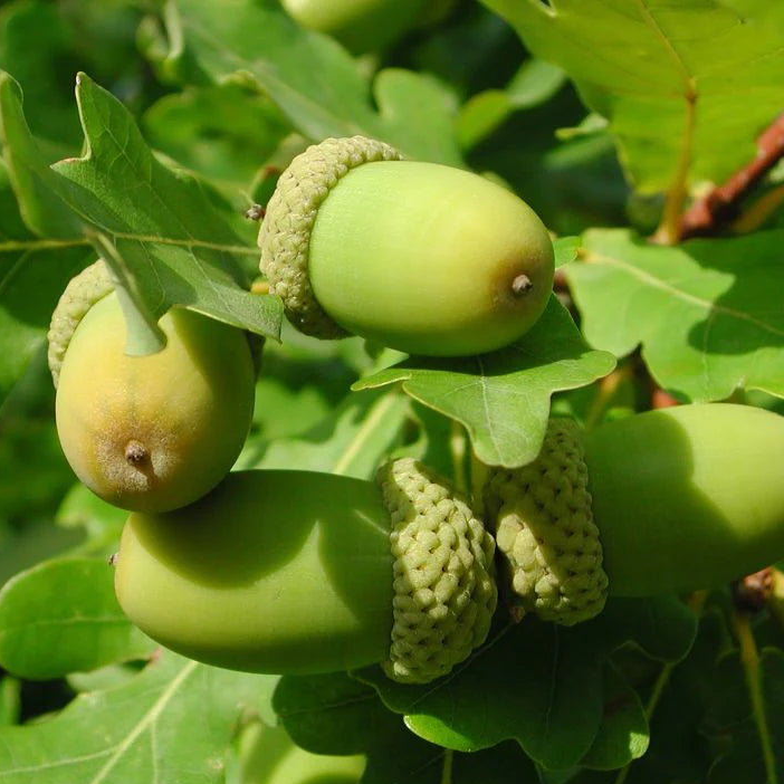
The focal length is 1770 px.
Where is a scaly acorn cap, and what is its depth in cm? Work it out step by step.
Location: (433, 574)
Opposite edges: (424, 467), (442, 675)
Span in the image = √((442 - 424)² + (675 - 467)²) = 209 px
True span ≈ 1.7 cm
Distance from the camera = focal length · true span / span in the image = 1770 · 1.7 / 209 = 14.4 cm
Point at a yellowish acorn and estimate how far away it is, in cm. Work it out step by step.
Location: (151, 405)
Opposite edges: (64, 296), (218, 481)
Span in the image = √((218 - 64)² + (481 - 296)²) = 241 px
True span ≈ 1.9 cm
Distance from the camera = focal length · true span / span in the image = 1770 · 1.9 / 241 = 14.0 cm
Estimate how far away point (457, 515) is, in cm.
14.7
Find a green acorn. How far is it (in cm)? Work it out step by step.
Location: (313, 573)
Opposite edges: (115, 576), (490, 573)
Span in the image = √((490 - 115)² + (576 - 573)²) = 375 px
True span ≈ 3.0 cm
Distance from the camera = focal length · true span / span in the image = 1770 · 3.0 / 375 = 14.2 cm
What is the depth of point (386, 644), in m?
0.146
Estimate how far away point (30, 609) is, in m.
0.181
